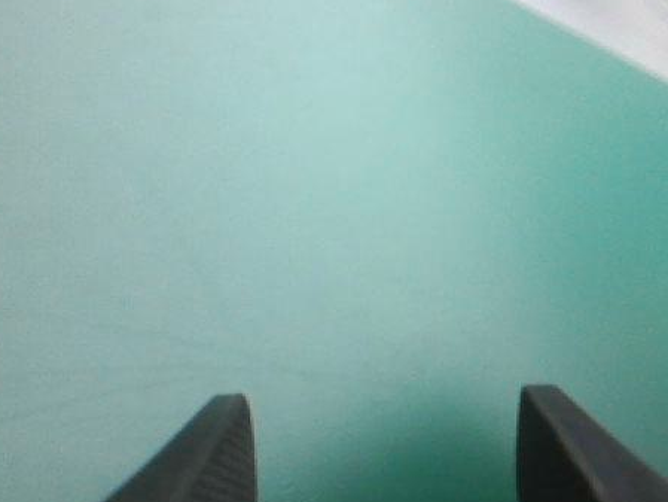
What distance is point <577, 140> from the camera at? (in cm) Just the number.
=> 48.8
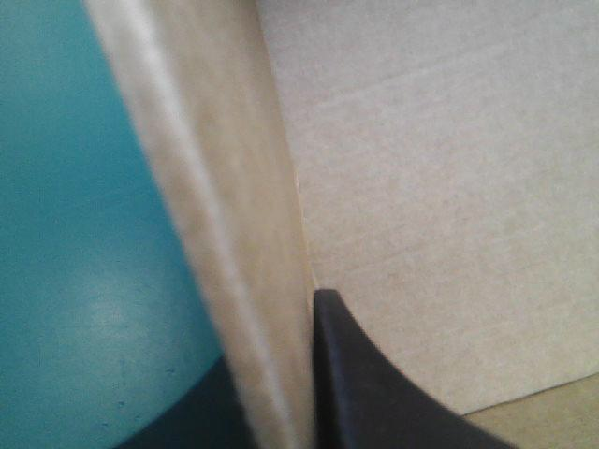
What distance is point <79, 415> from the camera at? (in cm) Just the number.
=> 23.3
